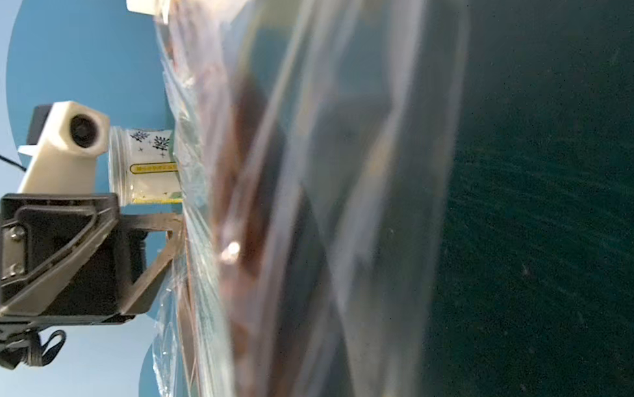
(1) What's the camera depth reading for the surface at (614, 138)?
[a] 105 mm
[b] 52 mm
Solution: a
(2) The surface at (595, 155) is it farther from camera than the surface at (49, 366)?
[a] No
[b] Yes
Solution: a
(3) Distance of the surface at (126, 379) from camera < 1000 mm?
[a] Yes
[b] No
Solution: a
(4) What's the depth to the surface at (68, 58)?
[a] 675 mm
[b] 365 mm
Solution: a
